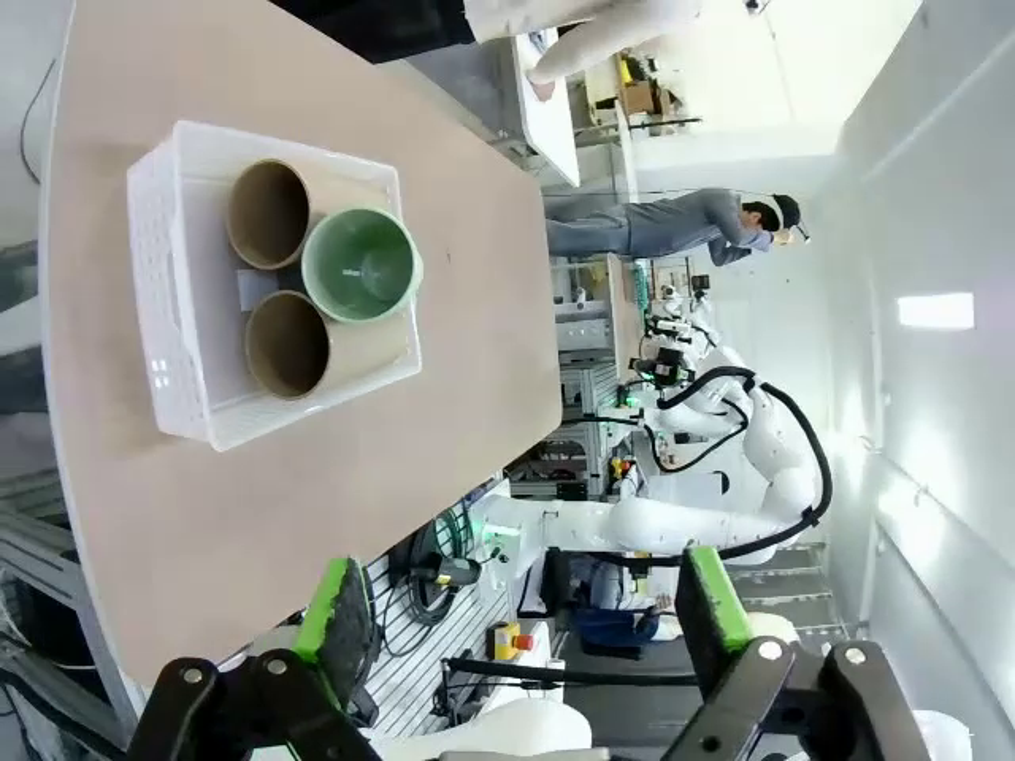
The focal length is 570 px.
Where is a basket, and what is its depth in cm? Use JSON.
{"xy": [164, 316], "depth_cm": 33.7}
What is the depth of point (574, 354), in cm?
349.2
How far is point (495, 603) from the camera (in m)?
1.268
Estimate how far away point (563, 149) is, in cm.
169.7
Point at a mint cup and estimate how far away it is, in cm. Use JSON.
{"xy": [362, 268], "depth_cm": 43.6}
